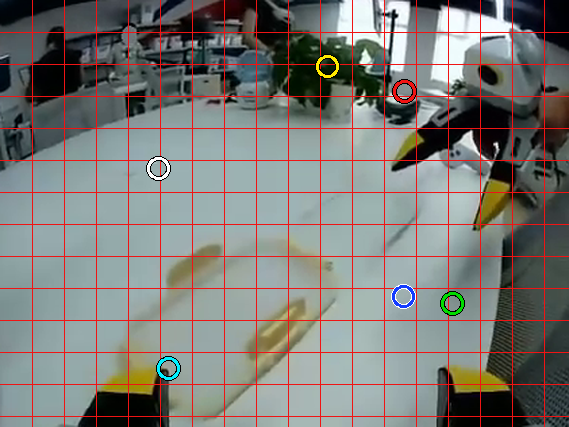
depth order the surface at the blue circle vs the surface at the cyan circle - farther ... The surface at the blue circle.
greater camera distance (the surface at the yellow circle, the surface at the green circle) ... The surface at the yellow circle.
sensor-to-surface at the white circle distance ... 0.490 m.
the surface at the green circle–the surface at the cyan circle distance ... 0.254 m.
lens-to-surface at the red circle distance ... 4.710 m.
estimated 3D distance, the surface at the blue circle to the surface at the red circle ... 5.497 m.
